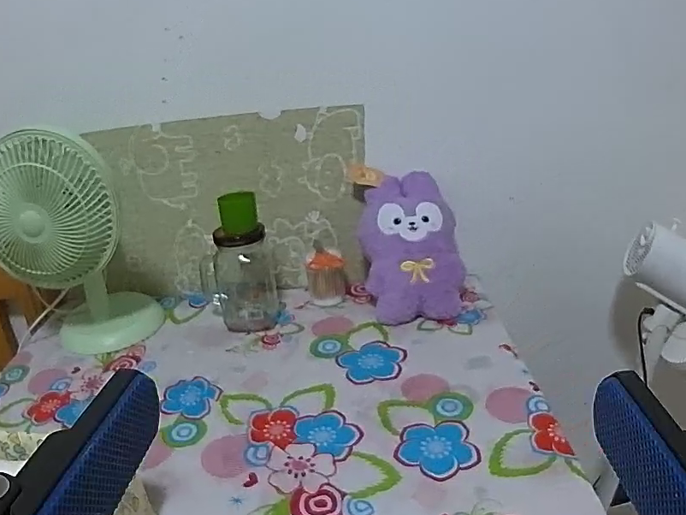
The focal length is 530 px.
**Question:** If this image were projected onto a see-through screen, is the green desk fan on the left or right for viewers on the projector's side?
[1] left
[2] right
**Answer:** [1]

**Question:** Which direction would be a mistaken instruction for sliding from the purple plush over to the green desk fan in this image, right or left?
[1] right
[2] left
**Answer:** [1]

